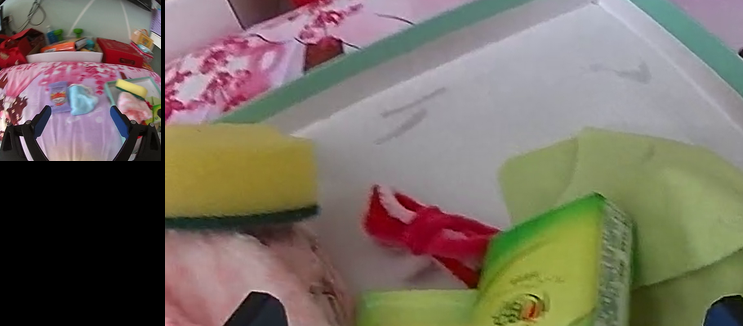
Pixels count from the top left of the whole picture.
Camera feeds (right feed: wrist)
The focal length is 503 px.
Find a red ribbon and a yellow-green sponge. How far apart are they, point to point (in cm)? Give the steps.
Red ribbon: at (425, 228), depth ≈ 18.2 cm
Yellow-green sponge: at (213, 174), depth ≈ 14.3 cm
Offset across the image ≈ 6.8 cm
Depth offset = 18.2 − 14.3 = 3.9 cm
Straight-line distance = √(offset across the image² + depth offset²) = √(6.8² + 3.9²) = 7.8 cm
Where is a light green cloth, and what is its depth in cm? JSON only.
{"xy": [719, 252], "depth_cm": 11.4}
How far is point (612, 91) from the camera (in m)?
0.242
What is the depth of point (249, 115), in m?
0.247
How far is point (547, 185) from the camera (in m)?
0.210
